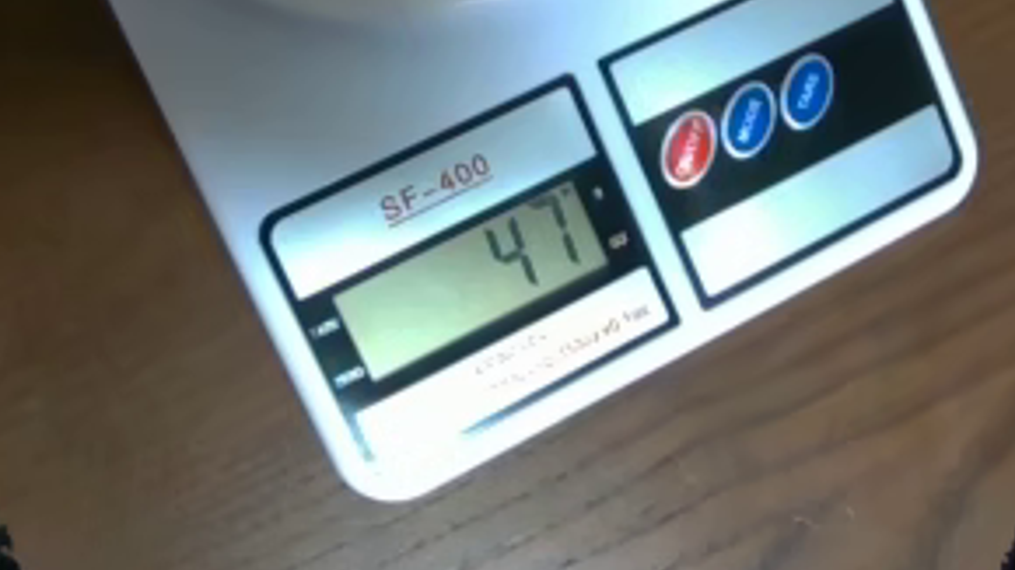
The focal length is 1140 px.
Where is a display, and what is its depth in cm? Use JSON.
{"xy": [530, 250], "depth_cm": 22.7}
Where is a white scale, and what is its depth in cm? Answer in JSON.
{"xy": [554, 85], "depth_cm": 22.6}
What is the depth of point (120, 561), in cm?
22.3
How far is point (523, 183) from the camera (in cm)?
22.4
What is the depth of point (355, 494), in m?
0.233
